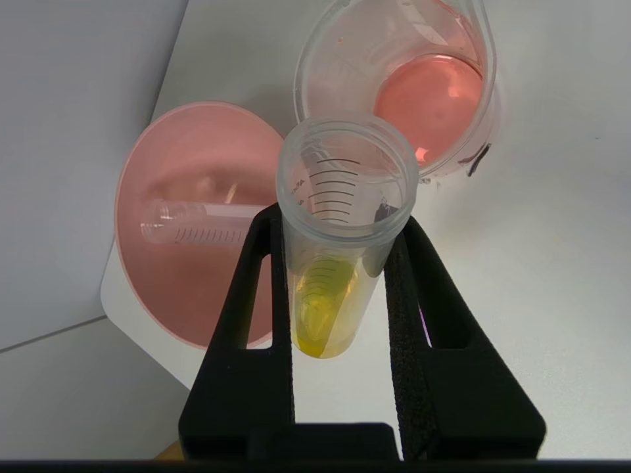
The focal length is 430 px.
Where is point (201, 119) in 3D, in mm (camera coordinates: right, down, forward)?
(-70, -72, 256)

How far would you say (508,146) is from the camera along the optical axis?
9.80 inches

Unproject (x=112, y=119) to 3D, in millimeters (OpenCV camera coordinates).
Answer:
(-158, -91, 321)

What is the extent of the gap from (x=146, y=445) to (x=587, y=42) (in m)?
0.777

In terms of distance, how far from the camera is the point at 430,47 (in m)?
0.255

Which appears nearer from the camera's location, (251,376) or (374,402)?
(251,376)

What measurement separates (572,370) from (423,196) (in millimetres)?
132

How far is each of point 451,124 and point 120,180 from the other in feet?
0.701

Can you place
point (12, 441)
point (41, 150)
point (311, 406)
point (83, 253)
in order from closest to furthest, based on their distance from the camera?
point (41, 150) < point (311, 406) < point (83, 253) < point (12, 441)

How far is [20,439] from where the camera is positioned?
16.11 inches

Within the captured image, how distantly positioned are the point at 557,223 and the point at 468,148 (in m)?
0.065

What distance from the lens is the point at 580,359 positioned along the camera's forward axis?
24.8 cm

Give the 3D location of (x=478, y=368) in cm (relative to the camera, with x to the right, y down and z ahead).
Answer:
(2.8, 2.3, 7.5)

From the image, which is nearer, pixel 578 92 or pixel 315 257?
pixel 315 257

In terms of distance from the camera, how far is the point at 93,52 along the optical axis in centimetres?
28.2

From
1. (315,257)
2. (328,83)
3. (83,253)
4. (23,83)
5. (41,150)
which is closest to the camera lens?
(315,257)

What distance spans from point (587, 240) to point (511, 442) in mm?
214

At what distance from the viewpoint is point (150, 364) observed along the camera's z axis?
0.570m

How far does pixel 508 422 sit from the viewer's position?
0.066m

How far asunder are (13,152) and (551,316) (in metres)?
0.351

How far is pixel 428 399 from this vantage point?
7.2 centimetres

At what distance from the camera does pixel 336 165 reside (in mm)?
119

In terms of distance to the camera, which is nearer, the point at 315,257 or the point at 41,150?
the point at 315,257
